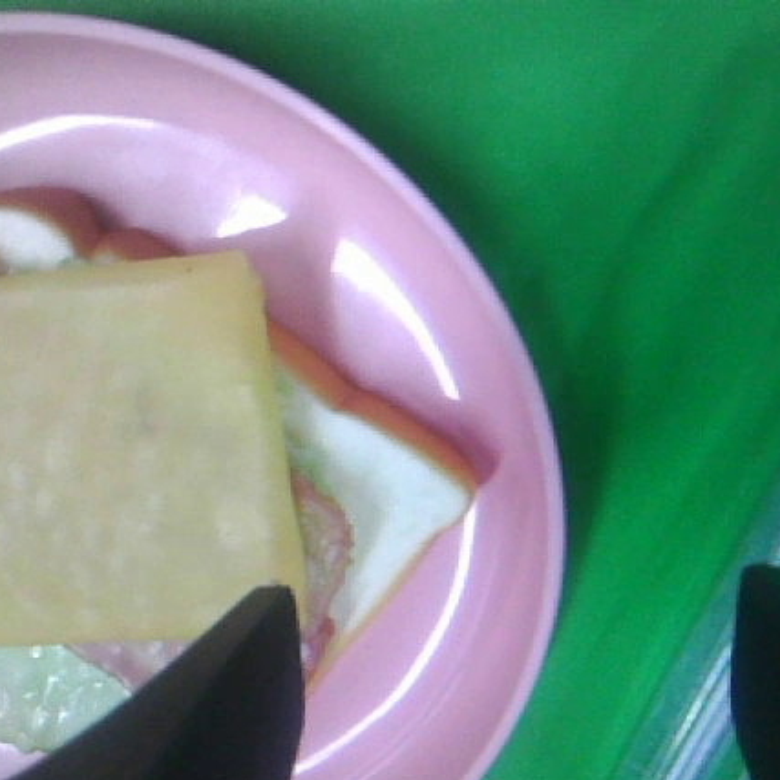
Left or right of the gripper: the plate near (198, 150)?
For the plate near (198, 150), it's left.
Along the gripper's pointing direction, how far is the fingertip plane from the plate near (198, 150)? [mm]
Close to 106 millimeters.
